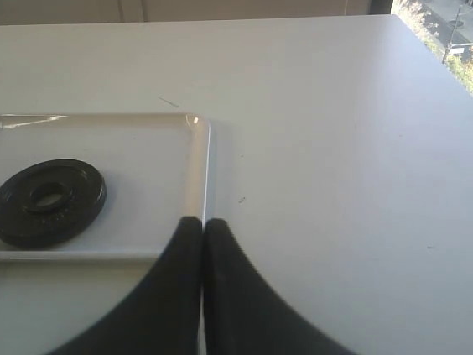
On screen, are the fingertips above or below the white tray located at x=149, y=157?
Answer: below
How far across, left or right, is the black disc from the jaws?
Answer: 5.2 in to the left
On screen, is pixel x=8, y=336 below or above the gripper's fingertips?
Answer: below
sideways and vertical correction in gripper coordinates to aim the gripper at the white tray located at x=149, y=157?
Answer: 2.0 in to the left / 3.7 in down
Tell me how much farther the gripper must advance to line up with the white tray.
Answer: 11.3 in
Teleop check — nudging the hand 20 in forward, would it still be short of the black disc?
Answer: no
